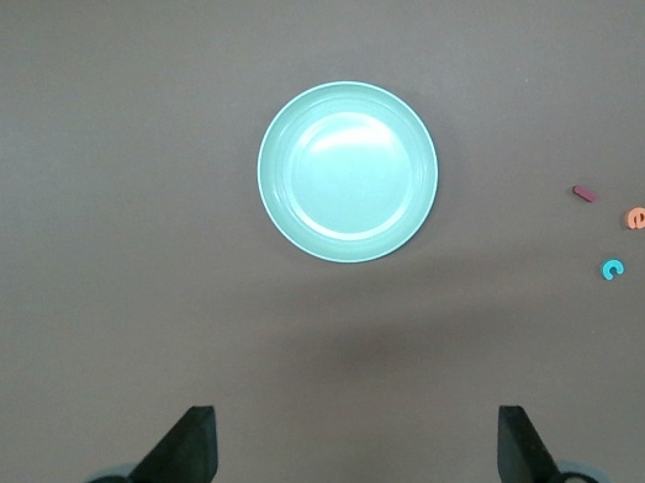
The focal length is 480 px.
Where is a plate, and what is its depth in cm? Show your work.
Pixel: (348, 157)
Edge pixels: (347, 81), (347, 261)
Span in the image = 261 − 81 = 180 px
Actual span ≈ 19.7 cm
Depth = focal length × actual span ÷ span in the image = 480 × 19.7 ÷ 180 = 52.5 cm
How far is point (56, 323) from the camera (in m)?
0.568
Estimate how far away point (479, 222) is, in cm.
55.7
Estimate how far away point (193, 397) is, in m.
0.582
